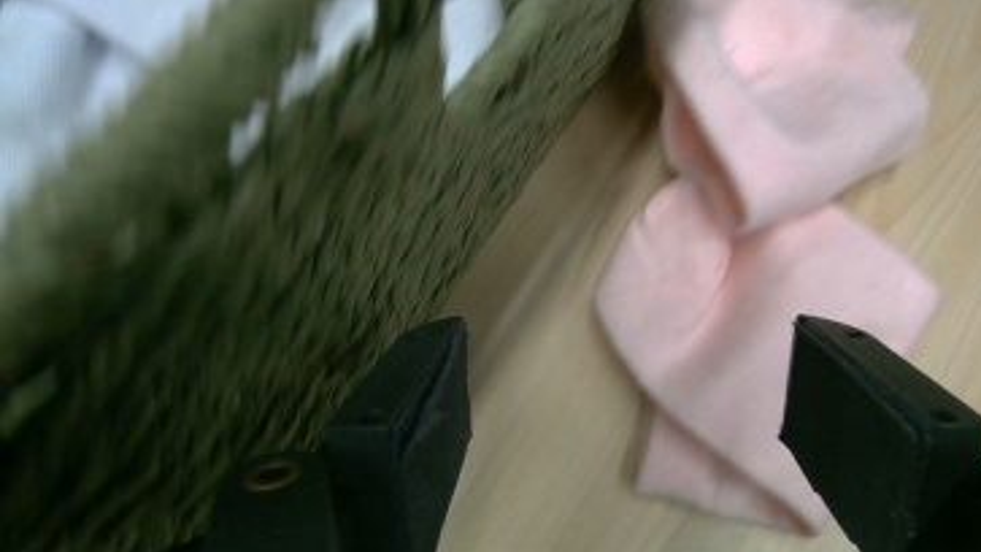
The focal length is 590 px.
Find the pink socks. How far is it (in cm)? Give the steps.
Position in the image: (758, 269)
Edge pixels: (626, 231), (932, 285)
Span in pixels = √((932 - 626)² + (285 - 231)²) = 311 px
Real span ≈ 9.0 cm
Depth = focal length × real span / span in pixels = 590 × 9.0 / 311 = 17.1 cm
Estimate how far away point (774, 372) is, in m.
0.162
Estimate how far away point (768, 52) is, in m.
0.175
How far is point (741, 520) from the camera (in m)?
0.165
